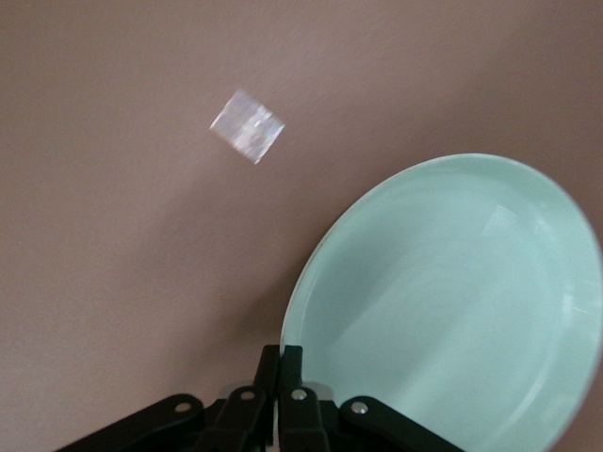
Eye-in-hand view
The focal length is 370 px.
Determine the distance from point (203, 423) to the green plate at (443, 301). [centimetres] About 13.8 cm
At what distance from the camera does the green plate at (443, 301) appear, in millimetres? About 196 mm
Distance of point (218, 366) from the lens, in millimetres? About 205 mm
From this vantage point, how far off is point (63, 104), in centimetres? About 17.3 cm
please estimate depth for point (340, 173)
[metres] About 0.189 m
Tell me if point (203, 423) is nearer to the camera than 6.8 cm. No
